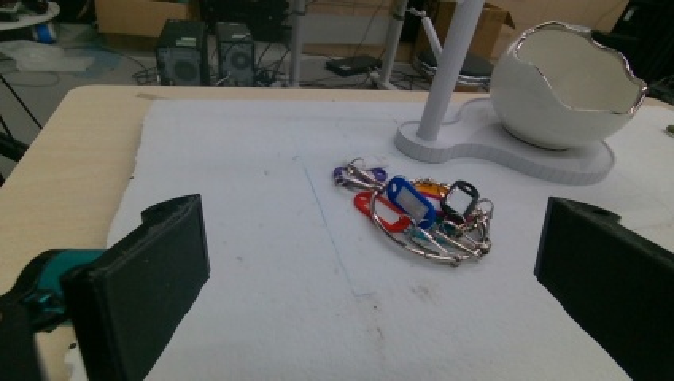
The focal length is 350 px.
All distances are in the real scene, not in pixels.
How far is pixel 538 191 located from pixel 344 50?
2346 millimetres

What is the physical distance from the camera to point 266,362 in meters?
0.164

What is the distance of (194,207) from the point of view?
0.086 m

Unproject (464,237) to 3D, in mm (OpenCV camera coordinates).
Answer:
(90, 33, 244)

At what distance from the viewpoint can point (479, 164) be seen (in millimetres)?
339

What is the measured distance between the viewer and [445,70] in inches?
11.77

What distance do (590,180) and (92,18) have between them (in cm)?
298.0

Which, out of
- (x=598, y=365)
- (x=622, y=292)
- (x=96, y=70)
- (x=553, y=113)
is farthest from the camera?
(x=96, y=70)

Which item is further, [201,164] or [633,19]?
[633,19]

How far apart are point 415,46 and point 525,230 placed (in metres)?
2.611

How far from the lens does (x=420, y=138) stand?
0.335 metres

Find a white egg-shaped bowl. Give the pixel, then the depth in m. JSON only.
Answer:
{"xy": [566, 84], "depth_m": 0.388}

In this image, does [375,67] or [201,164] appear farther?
[375,67]

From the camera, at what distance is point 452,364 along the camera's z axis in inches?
6.96

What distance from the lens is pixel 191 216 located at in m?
0.084

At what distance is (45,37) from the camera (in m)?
2.054

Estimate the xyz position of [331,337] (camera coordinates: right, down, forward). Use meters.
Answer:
(-0.003, 0.076, 0.179)

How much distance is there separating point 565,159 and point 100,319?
15.70 inches
